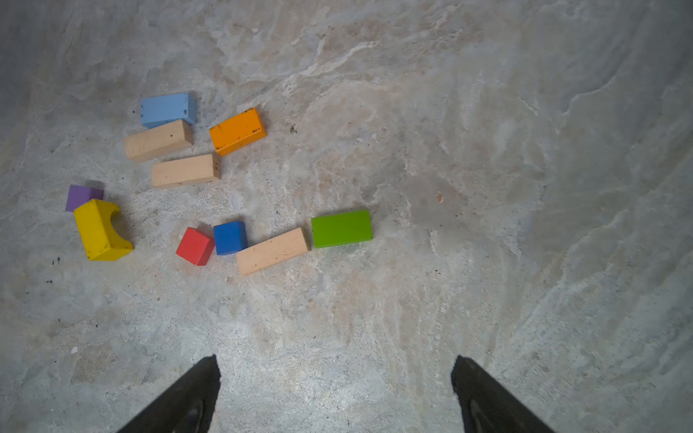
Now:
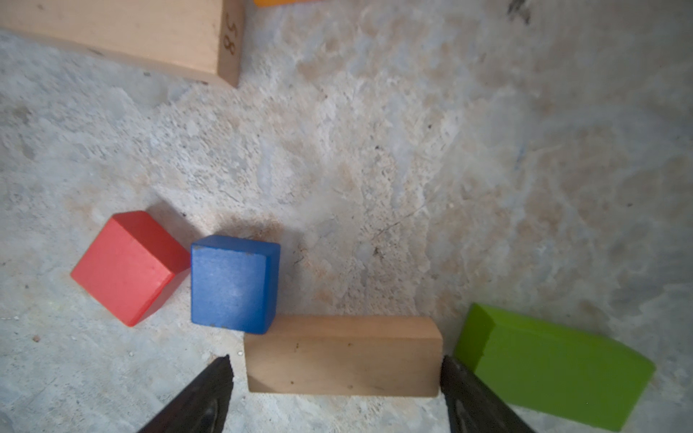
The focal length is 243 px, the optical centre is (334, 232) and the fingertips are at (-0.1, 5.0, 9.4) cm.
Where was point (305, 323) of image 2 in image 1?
[257, 245]
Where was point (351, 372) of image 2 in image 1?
[275, 253]
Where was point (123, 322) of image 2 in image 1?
[196, 264]
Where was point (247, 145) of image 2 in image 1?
[227, 194]
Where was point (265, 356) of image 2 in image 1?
[244, 258]
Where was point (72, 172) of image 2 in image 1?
[171, 224]
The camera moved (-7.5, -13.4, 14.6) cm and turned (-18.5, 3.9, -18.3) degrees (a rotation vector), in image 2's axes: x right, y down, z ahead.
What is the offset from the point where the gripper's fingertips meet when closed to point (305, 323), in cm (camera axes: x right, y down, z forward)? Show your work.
In image 1: (257, 245)
Lens distortion: small
Without the rotation = (257, 245) rotated by (18.5, -3.9, 18.3) degrees = (247, 135)
Shift in y = 135 − 323 = -188 px
Pixels from centre = 135 − 232 = -97 px
Depth = (focal length × move down − pixels from centre × move ahead) ÷ shift = (243 × (-13.4) − (-97) × 14.6) ÷ (-188) = (-3256.2 − (-1416.2)) ÷ (-188) = -1840 ÷ (-188) = 9.8 cm
Right of the camera ≈ -1.1 cm
Down from the camera ≈ 3.4 cm
From the fingertips = (right, down, depth) − fingertips = (-1.1, 3.4, 9.8) − (-0.1, 5.0, 9.4) = (-1.0, -1.6, 0.4) cm
Is that point where the fingertips would close? maybe
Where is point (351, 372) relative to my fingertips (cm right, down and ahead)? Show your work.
In image 1: (275, 253)
Lens distortion: small
Without the rotation = (275, 253) rotated by (18.5, -3.9, 18.3) degrees = (264, 150)
Shift in y = 150 − 372 = -222 px
Pixels from centre = 150 − 232 = -82 px
Depth = (focal length × move down − pixels from centre × move ahead) ÷ shift = (243 × (-13.4) − (-82) × 14.6) ÷ (-222) = (-3256.2 − (-1197.2)) ÷ (-222) = -2059 ÷ (-222) = 9.3 cm
Right of the camera ≈ 0.7 cm
Down from the camera ≈ 5.0 cm
From the fingertips = (right, down, depth) − fingertips = (0.7, 5.0, 9.3) − (-0.1, 5.0, 9.4) = (0.8, 0.0, -0.1) cm
Is that point where the fingertips would close? yes
